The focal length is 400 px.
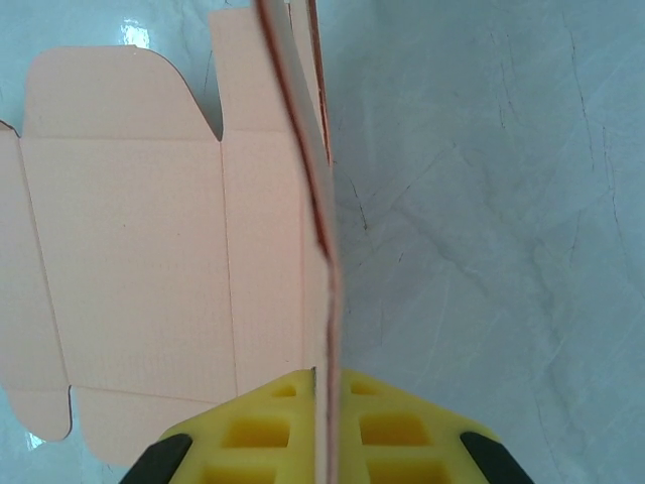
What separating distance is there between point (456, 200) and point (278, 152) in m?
0.089

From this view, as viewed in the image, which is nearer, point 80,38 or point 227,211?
point 227,211

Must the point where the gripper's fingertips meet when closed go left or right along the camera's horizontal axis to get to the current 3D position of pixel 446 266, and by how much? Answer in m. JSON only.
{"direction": "right", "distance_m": 0.063}

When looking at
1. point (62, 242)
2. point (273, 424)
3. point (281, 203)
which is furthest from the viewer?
point (62, 242)

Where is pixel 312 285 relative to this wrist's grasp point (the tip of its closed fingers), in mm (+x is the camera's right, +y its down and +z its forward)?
(-4, -15, 93)

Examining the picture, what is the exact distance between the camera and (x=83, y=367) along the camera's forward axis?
0.218 meters

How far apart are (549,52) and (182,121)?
170 millimetres

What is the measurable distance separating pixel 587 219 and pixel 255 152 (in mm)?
159

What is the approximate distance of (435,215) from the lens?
0.195 meters

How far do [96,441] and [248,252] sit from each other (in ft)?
0.508

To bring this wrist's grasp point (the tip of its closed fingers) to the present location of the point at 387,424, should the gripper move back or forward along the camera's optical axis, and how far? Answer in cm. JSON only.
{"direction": "back", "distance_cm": 2.3}

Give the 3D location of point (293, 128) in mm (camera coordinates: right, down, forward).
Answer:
(-10, -49, 168)

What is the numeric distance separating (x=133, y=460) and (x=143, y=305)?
3.92 inches

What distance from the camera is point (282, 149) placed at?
0.553ft

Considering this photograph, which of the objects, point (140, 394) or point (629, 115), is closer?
point (629, 115)

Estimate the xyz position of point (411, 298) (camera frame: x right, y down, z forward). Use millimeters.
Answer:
(48, 28, 202)

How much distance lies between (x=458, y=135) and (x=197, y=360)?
173 mm

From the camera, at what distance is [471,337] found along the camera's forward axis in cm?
20.1

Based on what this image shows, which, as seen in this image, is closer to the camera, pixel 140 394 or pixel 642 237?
pixel 642 237

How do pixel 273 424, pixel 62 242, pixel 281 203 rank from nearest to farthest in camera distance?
1. pixel 273 424
2. pixel 281 203
3. pixel 62 242

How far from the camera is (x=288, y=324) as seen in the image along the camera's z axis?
7.56 inches

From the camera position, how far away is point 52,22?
203 mm

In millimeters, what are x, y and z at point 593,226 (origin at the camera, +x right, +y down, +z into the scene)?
(132, -8, 188)

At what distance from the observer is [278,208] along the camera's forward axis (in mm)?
176

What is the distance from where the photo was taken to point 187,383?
211 mm

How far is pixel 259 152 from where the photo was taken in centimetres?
17.0

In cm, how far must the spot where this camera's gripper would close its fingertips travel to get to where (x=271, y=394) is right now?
2.0
